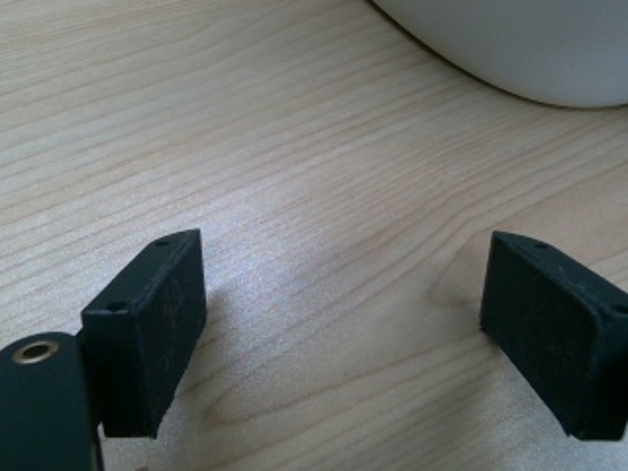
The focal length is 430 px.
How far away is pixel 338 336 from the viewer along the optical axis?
10.3 cm

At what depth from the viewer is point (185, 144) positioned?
0.428 feet

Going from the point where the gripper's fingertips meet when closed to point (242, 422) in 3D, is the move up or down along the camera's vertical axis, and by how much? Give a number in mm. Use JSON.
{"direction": "down", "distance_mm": 33}

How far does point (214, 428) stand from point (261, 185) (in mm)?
65

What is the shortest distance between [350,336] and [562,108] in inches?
4.27

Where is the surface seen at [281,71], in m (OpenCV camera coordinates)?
(-0.011, -0.057, 0.148)

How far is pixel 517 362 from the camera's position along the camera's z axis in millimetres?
80

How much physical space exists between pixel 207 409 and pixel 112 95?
10.6cm

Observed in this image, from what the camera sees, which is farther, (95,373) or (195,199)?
(195,199)

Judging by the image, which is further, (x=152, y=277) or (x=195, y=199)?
(x=195, y=199)

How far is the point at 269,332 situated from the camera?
0.10 metres

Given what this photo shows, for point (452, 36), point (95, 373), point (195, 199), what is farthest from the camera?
point (452, 36)

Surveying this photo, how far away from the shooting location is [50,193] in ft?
0.39

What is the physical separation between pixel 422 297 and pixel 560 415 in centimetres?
4.4

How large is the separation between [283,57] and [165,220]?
0.247 feet

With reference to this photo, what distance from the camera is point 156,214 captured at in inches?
4.63

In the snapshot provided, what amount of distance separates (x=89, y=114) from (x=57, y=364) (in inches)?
3.97

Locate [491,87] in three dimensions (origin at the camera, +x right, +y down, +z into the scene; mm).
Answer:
(61, -51, 149)

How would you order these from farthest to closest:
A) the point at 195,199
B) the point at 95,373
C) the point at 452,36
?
the point at 452,36 → the point at 195,199 → the point at 95,373

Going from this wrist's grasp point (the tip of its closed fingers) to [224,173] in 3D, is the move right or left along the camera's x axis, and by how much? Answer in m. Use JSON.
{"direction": "left", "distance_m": 0.033}

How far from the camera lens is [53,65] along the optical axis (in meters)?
0.15

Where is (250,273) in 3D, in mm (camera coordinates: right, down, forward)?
(-17, 10, 110)

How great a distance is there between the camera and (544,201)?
125 millimetres

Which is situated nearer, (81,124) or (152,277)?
(152,277)

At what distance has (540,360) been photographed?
0.240 feet

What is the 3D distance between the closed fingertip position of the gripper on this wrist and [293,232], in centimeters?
1.5

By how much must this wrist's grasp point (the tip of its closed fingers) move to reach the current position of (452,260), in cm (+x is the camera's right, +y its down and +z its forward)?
(3.0, -0.1, 0.1)
